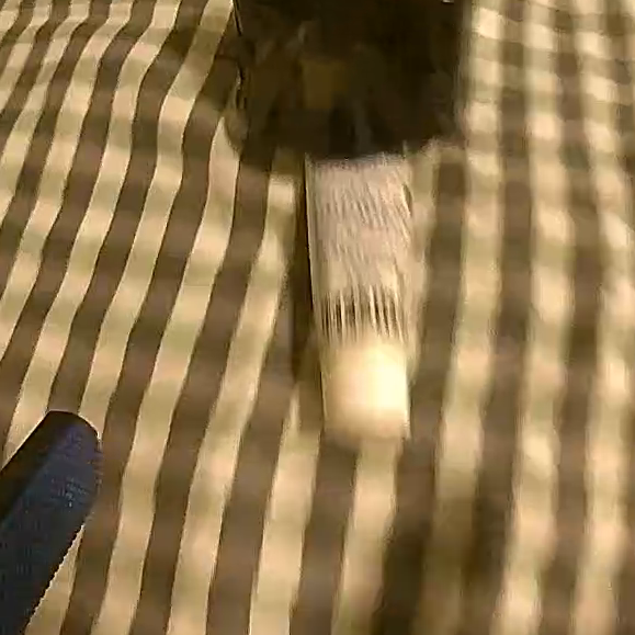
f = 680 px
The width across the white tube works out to 24mm.
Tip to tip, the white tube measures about 73mm.
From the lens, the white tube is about 174mm away.
